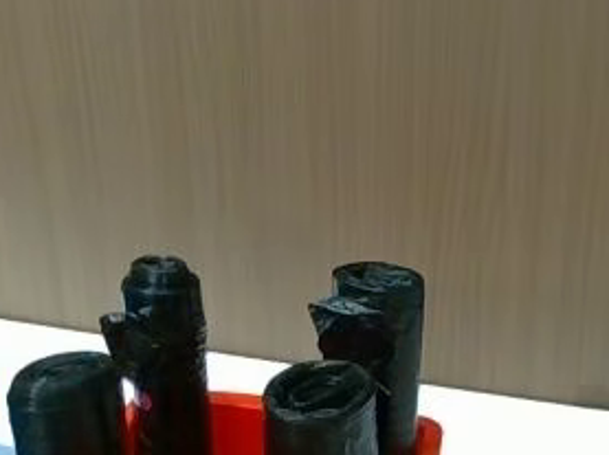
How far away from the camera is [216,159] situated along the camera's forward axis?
63.6 cm

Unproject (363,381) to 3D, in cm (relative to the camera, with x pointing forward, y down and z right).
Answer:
(32.1, 5.7, 2.2)

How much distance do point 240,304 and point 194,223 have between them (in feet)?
0.240

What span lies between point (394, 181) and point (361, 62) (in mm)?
84

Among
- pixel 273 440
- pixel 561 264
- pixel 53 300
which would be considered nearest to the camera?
pixel 273 440

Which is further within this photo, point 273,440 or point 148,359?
point 148,359

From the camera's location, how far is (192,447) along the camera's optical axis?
46.2 centimetres

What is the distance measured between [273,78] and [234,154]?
0.216 feet

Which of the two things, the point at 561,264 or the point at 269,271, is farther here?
the point at 269,271

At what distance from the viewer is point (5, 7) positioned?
2.135 feet

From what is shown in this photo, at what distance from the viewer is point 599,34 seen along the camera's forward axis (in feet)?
1.708

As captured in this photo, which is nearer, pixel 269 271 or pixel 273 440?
pixel 273 440

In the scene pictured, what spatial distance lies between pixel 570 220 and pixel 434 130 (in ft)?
0.354

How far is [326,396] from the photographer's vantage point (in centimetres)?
32.1

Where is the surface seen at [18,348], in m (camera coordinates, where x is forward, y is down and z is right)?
(0.703, 0.098, -0.231)

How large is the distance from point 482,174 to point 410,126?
0.058 metres

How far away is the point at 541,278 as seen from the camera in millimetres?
588

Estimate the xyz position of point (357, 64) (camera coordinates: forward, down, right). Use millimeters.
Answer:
(578, -108, 35)

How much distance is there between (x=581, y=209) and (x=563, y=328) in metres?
0.089

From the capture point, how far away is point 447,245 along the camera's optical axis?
1.977 ft

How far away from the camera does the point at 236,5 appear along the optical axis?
59.2 centimetres

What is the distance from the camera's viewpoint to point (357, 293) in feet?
1.354

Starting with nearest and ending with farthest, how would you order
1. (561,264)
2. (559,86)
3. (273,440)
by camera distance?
(273,440) < (559,86) < (561,264)
